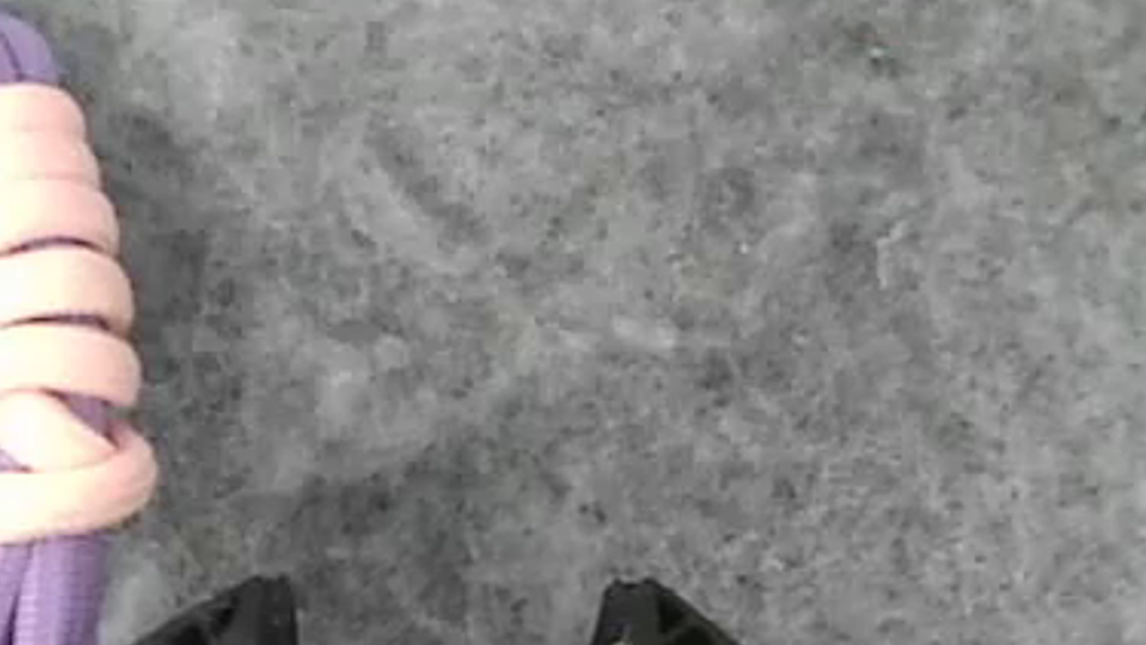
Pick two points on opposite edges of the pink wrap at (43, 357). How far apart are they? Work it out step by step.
Actual span ~ 4.0 cm
Endpoints: (17, 86), (60, 533)
Span in the image = sqrt((60 - 17)**2 + (533 - 86)**2) = 449 px
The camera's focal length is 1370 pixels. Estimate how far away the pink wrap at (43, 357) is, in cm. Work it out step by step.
Distance = focal length * actual span / span in the image = 1370 * 4.0 / 449 = 12.2 cm
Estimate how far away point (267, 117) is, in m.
0.141
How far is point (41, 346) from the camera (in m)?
0.114
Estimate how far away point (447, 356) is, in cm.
13.9
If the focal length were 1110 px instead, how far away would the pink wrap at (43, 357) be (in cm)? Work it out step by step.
Distance = focal length * actual span / span in the image = 1110 * 4.0 / 449 = 9.9 cm
